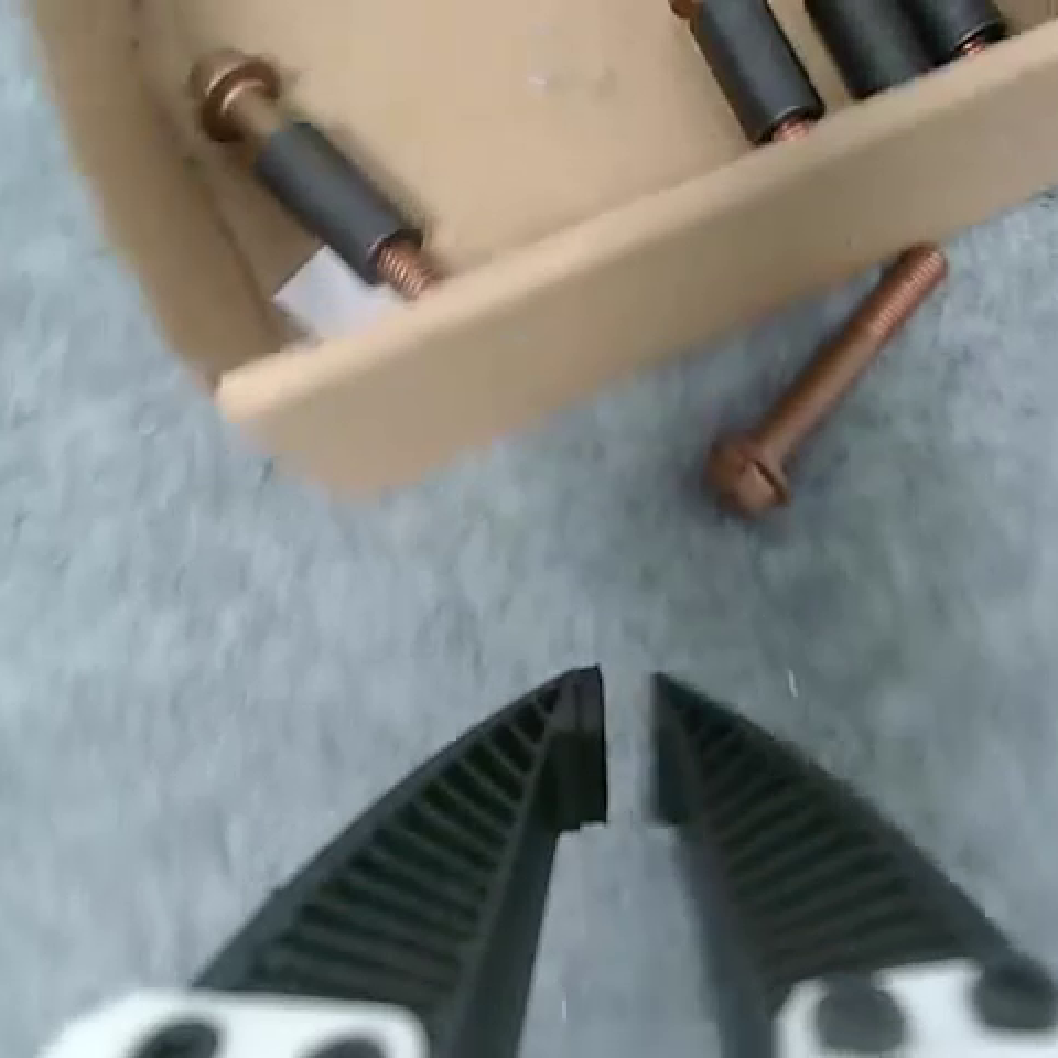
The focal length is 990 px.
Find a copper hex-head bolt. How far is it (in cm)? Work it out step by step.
Pixel: (234, 87)
Edges: (285, 203), (338, 150)
Size in pixels = sqrt((338 - 285)^2 + (203 - 150)^2) = 75 px
Actual size: about 1.7 cm
Distance from the camera = focal length * actual size / size in pixels = 990 * 1.7 / 75 = 22.4 cm
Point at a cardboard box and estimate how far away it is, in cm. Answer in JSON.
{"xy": [611, 230], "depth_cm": 16.1}
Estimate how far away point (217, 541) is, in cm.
21.7
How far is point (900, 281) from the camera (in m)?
0.225
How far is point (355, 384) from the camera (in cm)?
16.2
